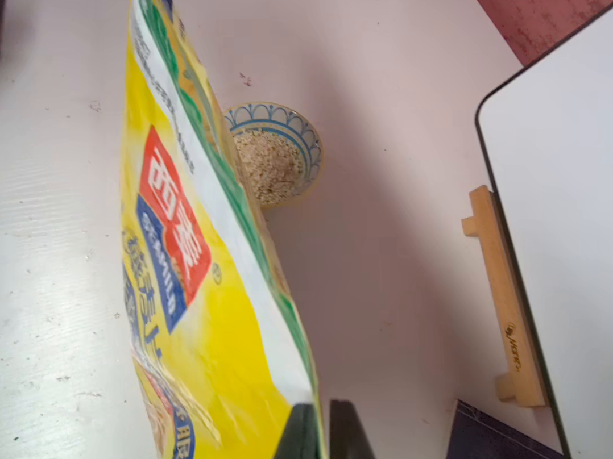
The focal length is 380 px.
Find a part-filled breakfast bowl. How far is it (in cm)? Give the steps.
Location: (277, 139)
Opposite edges: (263, 103), (297, 196)
Apparent size = √((297 − 263)² + (196 − 103)²) = 99 px
True size ≈ 10.2 cm
Depth = focal length × true size ÷ apparent size = 380 × 10.2 ÷ 99 = 39.2 cm
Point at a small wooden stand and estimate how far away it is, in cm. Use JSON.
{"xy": [520, 386], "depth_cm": 31.2}
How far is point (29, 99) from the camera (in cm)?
43.2
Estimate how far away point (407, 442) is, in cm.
32.6
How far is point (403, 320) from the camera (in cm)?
37.5
